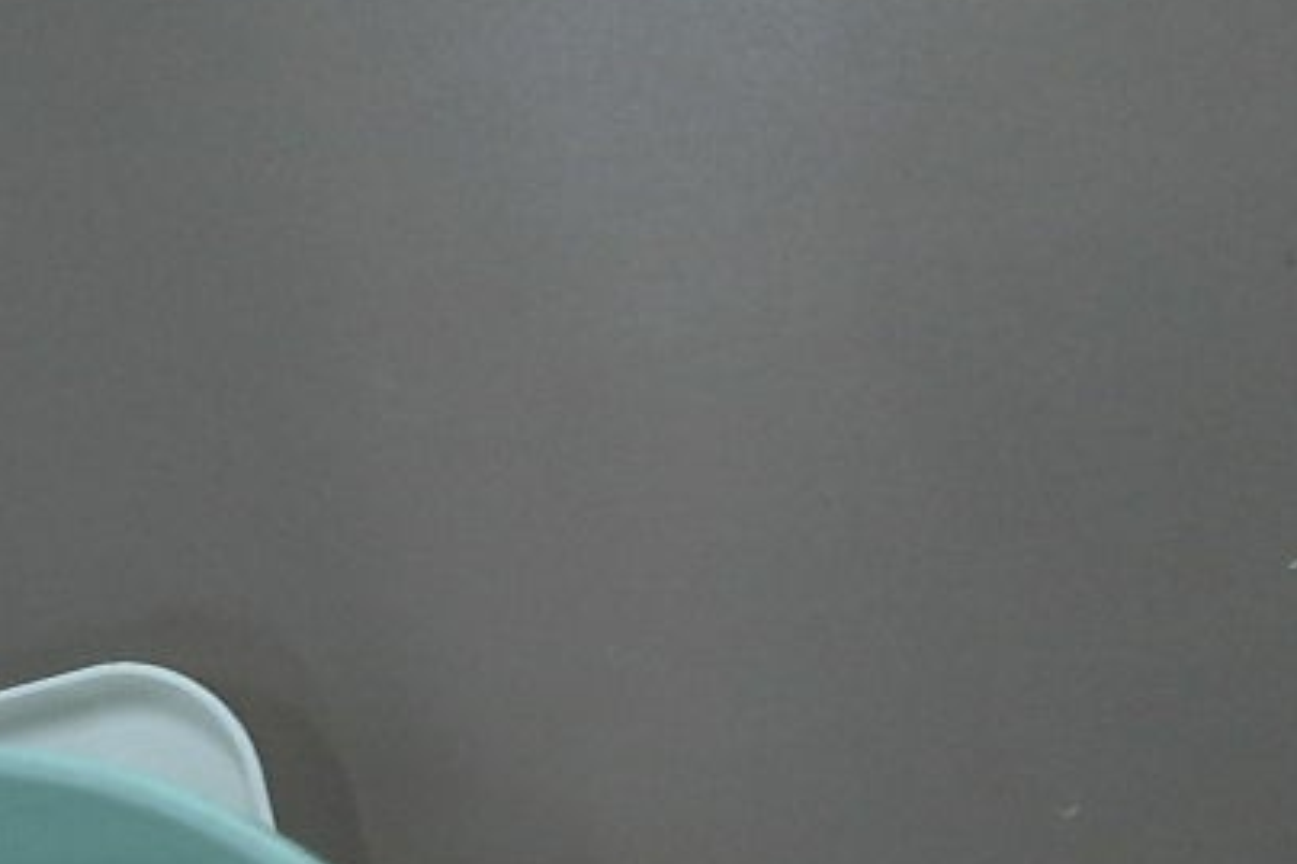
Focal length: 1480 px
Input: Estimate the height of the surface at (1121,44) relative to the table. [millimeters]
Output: roughly 0mm
